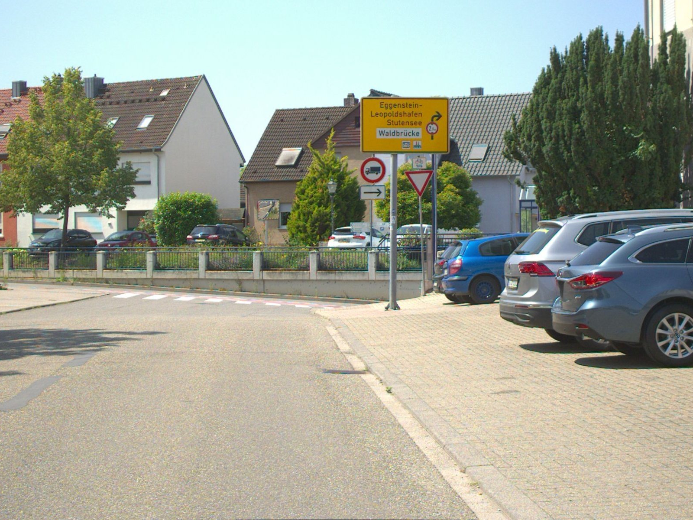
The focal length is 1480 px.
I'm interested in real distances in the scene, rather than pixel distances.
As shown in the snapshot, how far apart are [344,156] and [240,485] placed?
231ft

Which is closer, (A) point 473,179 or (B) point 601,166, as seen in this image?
(B) point 601,166

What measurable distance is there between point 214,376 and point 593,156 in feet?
46.3

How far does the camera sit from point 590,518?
312 inches

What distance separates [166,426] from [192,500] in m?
3.12

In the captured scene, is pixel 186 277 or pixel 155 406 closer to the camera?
pixel 155 406

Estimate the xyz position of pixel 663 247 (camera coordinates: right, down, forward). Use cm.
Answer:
(335, -13, 1571)

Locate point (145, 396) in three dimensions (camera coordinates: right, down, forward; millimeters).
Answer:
(-1888, 1274, 13915)

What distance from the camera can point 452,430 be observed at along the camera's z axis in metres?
11.6

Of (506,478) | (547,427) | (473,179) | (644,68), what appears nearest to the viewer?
(506,478)

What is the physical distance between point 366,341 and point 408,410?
797 centimetres

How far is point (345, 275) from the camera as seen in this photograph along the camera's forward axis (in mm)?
61371

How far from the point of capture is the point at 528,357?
58.0ft

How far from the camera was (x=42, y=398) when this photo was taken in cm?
1376

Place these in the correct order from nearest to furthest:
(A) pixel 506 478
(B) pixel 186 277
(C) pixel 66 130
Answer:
(A) pixel 506 478
(B) pixel 186 277
(C) pixel 66 130

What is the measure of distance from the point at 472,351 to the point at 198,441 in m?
8.41

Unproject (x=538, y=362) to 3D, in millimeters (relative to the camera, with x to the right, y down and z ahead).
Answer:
(2202, 1167, 17032)

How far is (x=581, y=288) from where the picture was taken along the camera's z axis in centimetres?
1629

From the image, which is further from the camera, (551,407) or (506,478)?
(551,407)

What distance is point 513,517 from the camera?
8.13 meters

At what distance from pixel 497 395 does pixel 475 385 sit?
0.85m

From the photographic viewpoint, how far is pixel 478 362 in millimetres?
17382

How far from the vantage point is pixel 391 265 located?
61.0 m
